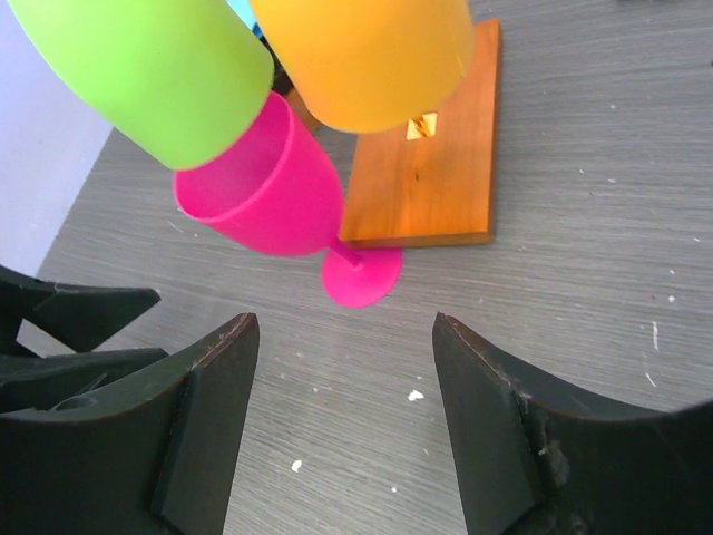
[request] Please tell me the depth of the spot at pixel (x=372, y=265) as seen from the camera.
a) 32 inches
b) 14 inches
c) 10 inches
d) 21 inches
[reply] b
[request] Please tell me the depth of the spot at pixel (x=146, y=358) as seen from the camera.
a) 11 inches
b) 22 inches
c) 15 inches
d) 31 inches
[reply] a
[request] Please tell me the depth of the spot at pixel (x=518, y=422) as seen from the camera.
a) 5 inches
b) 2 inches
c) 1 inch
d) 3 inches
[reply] d
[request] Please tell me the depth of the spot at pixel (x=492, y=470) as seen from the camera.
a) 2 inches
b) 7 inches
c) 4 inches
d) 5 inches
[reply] c
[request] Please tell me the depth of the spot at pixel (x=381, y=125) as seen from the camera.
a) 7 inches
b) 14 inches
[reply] a
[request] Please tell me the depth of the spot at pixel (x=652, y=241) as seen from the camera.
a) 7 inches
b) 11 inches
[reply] b
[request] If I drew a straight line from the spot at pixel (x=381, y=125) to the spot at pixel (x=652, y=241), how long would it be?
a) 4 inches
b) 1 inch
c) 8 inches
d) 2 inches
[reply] c
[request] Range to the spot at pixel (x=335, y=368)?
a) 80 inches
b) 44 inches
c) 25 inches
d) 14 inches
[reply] d
